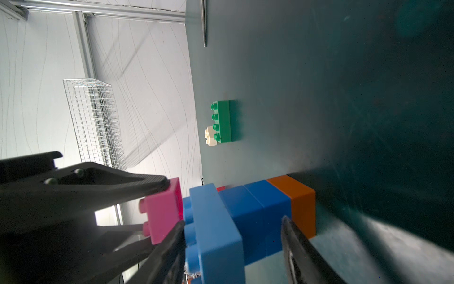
What side-to-side motion aligns the claw with the orange brick?
a: right 4 centimeters
b: left 4 centimeters
a

How much more must the gripper move forward for its fingers to be level with the orange brick? Round it.
1 centimeter.

